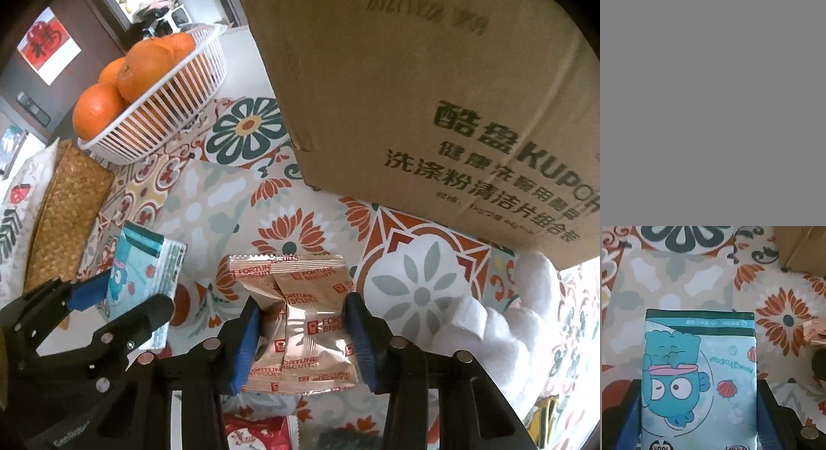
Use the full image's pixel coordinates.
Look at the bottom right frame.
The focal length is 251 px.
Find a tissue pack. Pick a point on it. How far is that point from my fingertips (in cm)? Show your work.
Where the fingertips would meet: at (697, 387), depth ≈ 13.1 cm
Tissue pack: at (699, 388), depth ≈ 10.4 cm
Ahead = object depth - fingertip depth = 10.4 - 13.1 = -2.7 cm
Right of the fingertips ≈ 0.1 cm
Down from the fingertips ≈ -0.7 cm
Total distance = √(ahead² + right² + down²) = √((-2.7)² + 0.1² + (-0.7)²) = 2.8 cm
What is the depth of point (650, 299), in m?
0.185
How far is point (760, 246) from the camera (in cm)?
21.7
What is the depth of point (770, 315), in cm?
19.0
